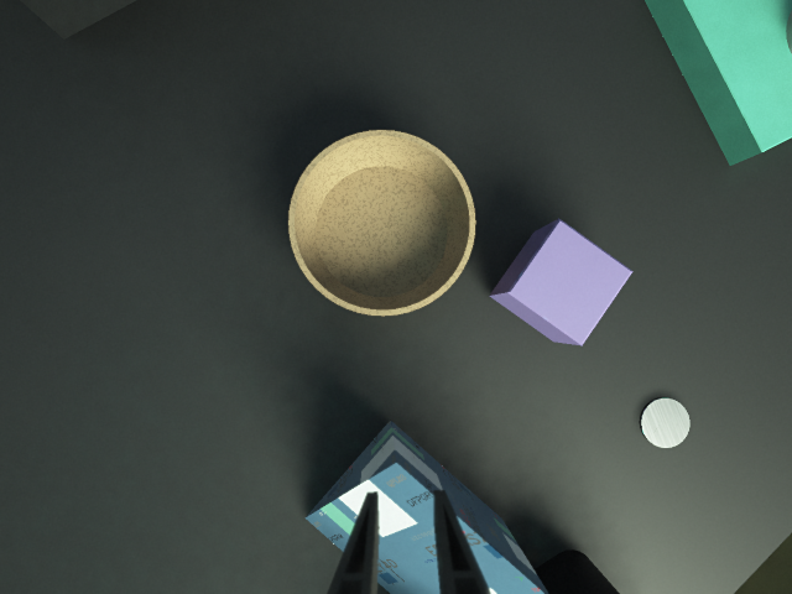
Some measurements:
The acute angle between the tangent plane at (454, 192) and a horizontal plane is 78°.
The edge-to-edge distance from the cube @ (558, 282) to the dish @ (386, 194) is 1.9 centimetres.
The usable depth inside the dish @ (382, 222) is 2.3 centimetres.
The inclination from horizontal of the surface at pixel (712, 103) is 90°.
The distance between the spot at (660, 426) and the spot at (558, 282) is 9.3 centimetres.
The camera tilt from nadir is 3°.
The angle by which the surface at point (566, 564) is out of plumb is 0°.
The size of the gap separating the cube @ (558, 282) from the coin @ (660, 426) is 5.2 centimetres.
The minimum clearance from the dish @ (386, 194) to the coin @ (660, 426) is 11.0 centimetres.
